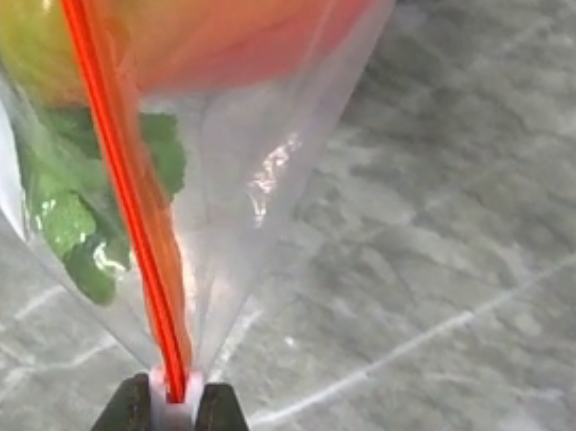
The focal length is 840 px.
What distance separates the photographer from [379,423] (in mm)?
306

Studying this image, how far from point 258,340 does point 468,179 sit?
95 mm

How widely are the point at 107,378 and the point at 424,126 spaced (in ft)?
0.505

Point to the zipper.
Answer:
[96,88]

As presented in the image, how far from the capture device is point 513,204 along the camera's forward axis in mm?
296

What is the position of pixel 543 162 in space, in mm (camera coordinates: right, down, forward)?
(85, -17, 293)

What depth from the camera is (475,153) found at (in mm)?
297

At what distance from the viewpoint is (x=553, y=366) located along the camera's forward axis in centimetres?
29.5

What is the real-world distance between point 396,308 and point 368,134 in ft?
0.206

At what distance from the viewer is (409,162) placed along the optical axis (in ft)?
0.987

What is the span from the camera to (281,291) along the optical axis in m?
0.310

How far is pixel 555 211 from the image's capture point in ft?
0.961

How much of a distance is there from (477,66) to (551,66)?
2.4 centimetres

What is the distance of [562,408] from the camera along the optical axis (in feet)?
0.968

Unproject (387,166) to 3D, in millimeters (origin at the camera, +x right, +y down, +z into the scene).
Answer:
(35, -17, 302)
